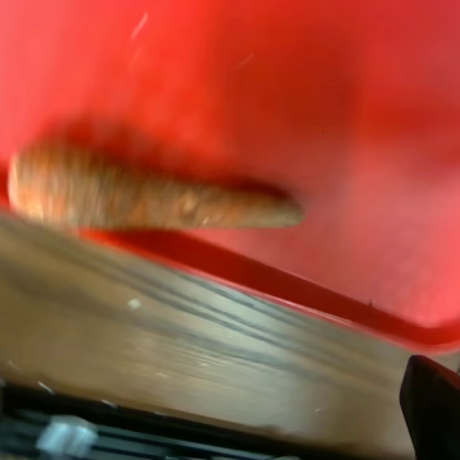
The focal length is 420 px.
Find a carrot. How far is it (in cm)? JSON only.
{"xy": [77, 191], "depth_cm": 16.8}
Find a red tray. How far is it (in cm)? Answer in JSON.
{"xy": [417, 110], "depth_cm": 21.0}
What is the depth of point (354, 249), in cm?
25.8
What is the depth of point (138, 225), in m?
0.193
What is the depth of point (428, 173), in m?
0.234
